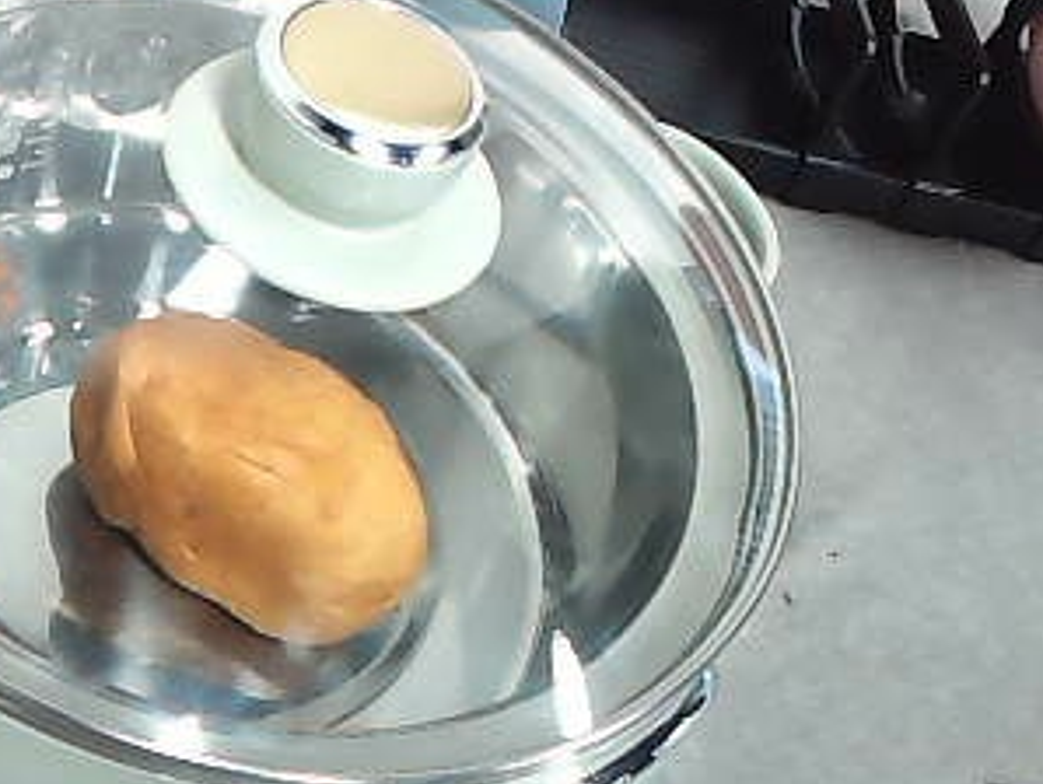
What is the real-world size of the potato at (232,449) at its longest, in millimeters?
I make the potato at (232,449) about 91 mm.
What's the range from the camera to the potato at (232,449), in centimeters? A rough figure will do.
Depth: 36 cm.
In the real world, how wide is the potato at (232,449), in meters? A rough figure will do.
0.06 m, roughly.
